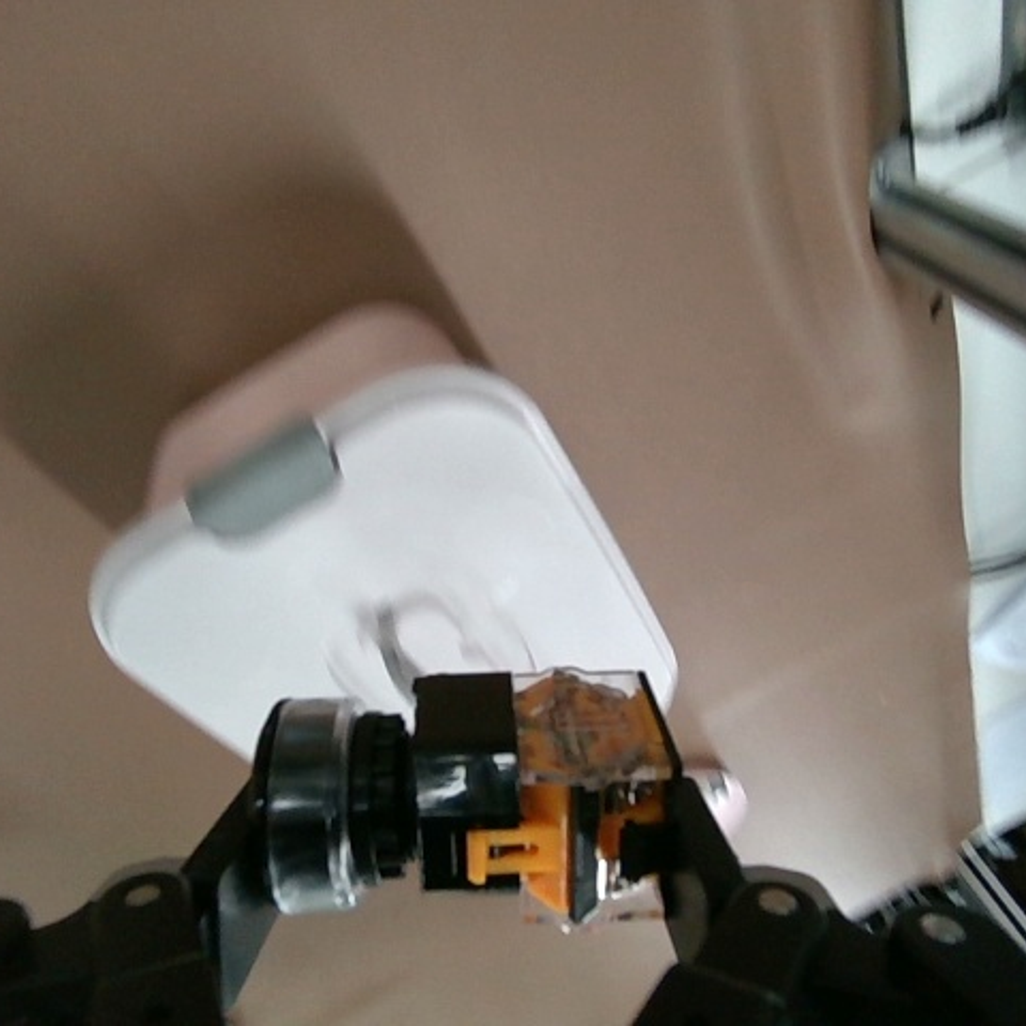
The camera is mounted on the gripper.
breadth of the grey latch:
1.3 inches.
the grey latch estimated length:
2.7 inches.
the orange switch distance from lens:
5.0 inches.
